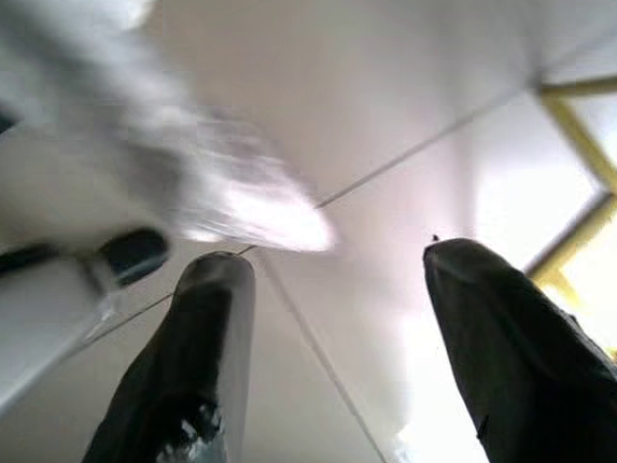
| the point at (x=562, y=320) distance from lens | 6.8 cm |
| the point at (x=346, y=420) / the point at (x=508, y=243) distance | 39.1 cm |
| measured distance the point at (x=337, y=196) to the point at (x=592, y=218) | 39.4 cm |
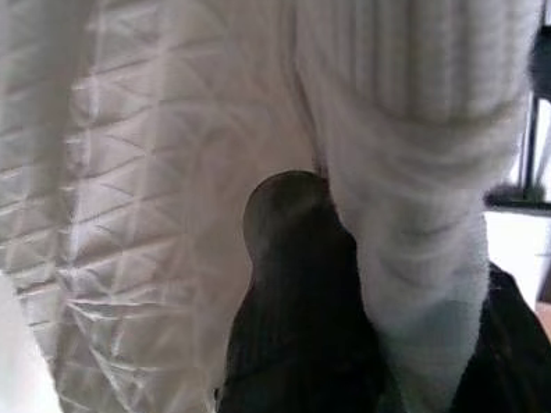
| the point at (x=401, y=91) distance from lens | 6.2 cm |
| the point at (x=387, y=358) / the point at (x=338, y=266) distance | 1.1 cm |
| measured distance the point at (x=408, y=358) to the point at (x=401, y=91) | 2.9 cm |
